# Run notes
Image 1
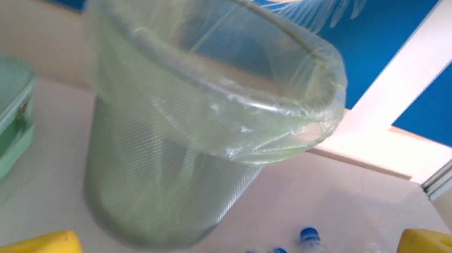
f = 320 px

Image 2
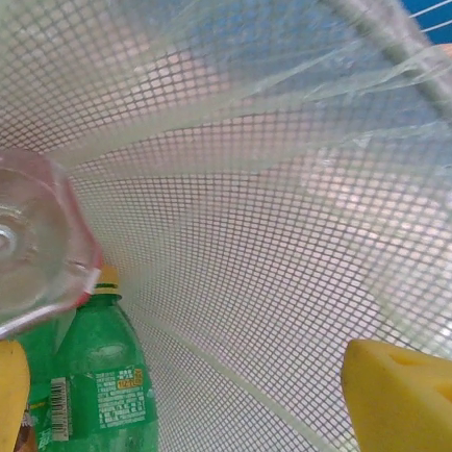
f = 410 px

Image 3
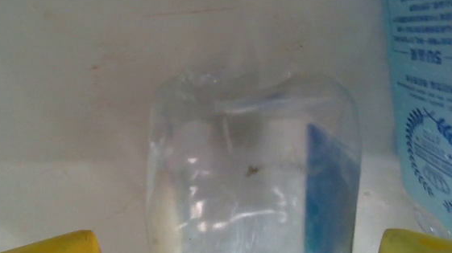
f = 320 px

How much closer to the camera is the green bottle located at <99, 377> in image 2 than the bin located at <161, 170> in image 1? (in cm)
9.9 cm.

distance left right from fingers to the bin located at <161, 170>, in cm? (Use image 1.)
7.5 cm to the left.

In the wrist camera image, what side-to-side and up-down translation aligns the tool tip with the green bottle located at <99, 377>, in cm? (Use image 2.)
4.4 cm to the left, then 10.4 cm down.

